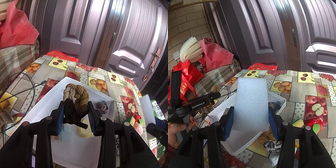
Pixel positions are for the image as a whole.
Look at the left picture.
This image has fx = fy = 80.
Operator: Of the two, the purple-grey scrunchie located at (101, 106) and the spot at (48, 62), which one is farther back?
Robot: spot at (48, 62)
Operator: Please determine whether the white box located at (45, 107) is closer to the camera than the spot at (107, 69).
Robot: Yes.
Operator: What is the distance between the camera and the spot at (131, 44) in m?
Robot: 0.65
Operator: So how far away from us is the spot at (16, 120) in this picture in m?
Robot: 0.18
